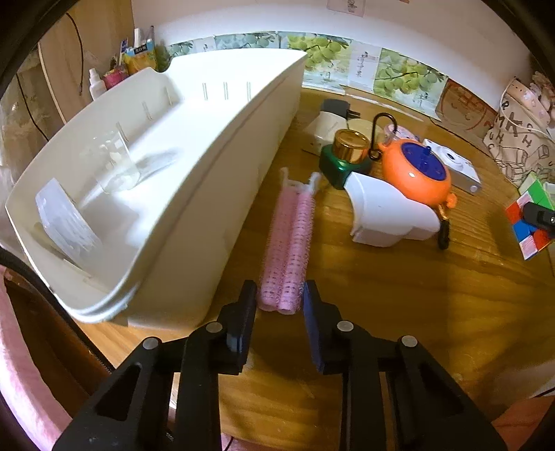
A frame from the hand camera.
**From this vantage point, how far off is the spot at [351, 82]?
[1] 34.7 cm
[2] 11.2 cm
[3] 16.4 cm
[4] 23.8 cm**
[1]

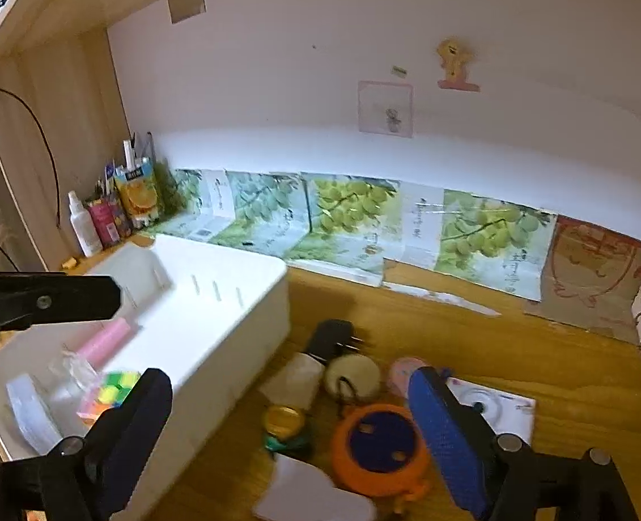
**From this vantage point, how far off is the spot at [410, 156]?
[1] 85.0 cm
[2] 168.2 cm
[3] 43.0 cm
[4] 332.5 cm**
[3]

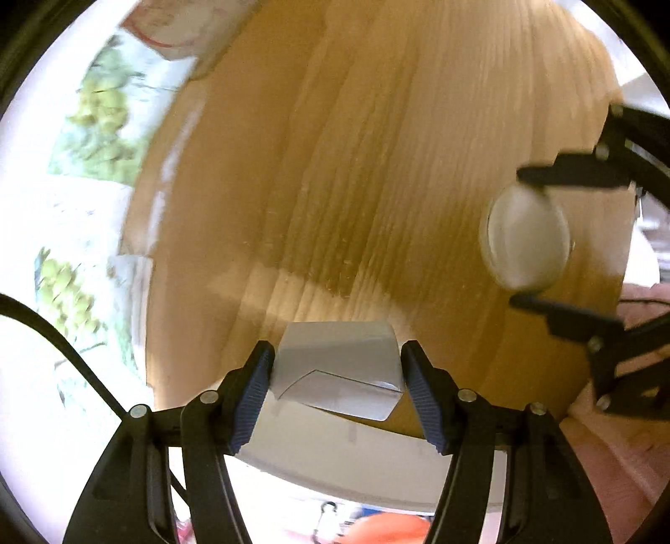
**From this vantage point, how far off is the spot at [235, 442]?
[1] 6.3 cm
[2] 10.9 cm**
[1]

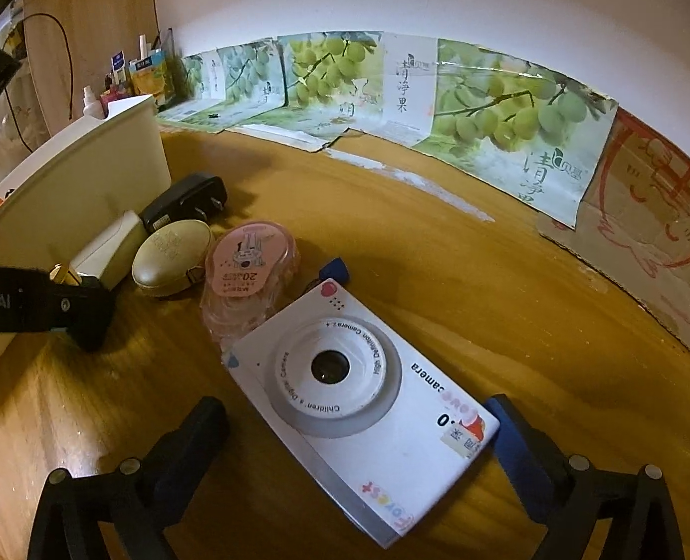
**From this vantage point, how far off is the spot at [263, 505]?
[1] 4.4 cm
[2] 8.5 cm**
[2]

